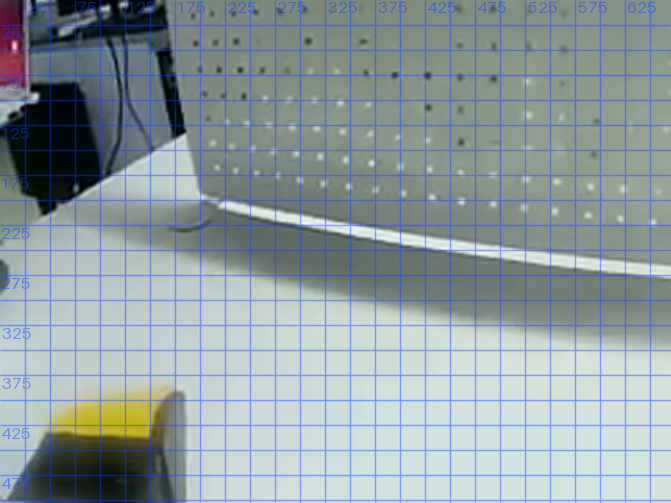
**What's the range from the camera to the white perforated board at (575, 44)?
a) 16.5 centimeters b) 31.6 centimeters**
b)

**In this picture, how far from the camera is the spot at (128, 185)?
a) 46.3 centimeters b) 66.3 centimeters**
b)

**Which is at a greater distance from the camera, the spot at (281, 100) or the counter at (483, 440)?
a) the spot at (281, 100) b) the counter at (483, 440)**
a)

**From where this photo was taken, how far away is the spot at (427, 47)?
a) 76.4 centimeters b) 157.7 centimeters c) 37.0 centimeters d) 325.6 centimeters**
c)

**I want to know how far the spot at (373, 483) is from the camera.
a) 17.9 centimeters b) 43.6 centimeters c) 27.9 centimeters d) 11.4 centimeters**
c)

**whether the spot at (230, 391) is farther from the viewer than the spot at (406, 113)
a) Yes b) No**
b)

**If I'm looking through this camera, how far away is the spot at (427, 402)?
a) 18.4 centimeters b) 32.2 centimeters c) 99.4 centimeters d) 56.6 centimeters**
b)

